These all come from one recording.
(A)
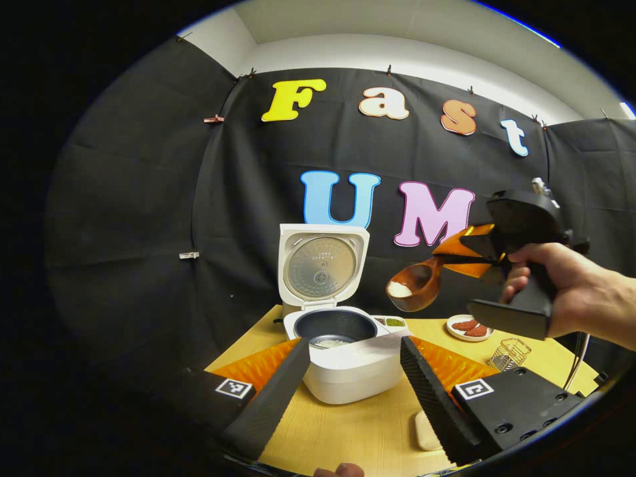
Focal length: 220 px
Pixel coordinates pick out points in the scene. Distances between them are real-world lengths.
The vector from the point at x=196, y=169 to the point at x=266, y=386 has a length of 106 cm.
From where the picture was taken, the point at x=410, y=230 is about 79 cm away.
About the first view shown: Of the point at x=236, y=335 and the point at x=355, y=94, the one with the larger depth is the point at x=236, y=335.
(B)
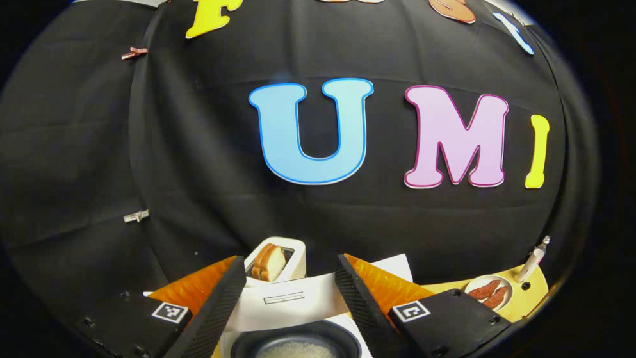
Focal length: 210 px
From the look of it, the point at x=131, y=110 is 48 cm from the camera.
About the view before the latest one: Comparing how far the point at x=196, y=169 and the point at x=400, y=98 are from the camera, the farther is the point at x=196, y=169.
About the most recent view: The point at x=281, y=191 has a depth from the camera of 55 cm.
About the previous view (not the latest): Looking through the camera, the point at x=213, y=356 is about 92 cm away.
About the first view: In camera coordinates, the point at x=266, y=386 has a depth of 8 cm.
